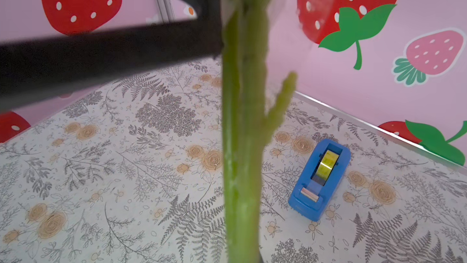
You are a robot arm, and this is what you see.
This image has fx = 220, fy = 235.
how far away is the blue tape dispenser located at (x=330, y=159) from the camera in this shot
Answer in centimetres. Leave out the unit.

32.9

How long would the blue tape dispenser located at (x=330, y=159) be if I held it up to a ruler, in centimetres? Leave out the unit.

12.4

